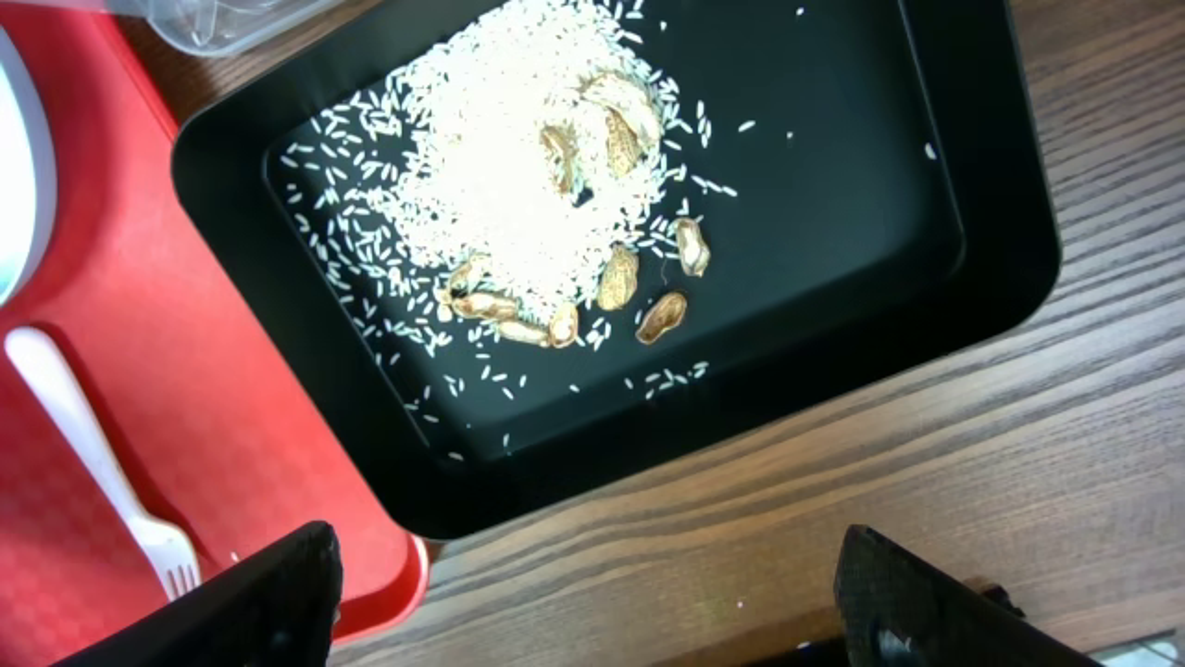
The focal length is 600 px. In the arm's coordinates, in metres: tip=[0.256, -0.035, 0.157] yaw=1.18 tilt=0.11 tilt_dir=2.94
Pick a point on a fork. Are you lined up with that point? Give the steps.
Fork: at (34, 354)
Spot straight below the gripper: (597, 293)
Gap right in the image ≈ -0.252 m
Gap up in the image ≈ -0.031 m
Image right, in the arm's axes = (cos(yaw), sin(yaw)) = (cos(1.18), sin(1.18)) = (0.381, 0.925)
Image up, in the arm's axes = (-sin(yaw), cos(yaw)) = (-0.925, 0.381)
Move = gap right × image right + gap up × image up = -0.252 × (0.381, 0.925) + (-0.031) × (-0.925, 0.381) = (-0.067, -0.245) m
Goal = tip + move = (0.256, -0.035) + (-0.067, -0.245) = (0.189, -0.280) m
Length of the move = √((-0.067)² + (-0.245)²) = 0.254 m
Lined up (within 0.02 m)? 0.254 ≥ 0.02, so no
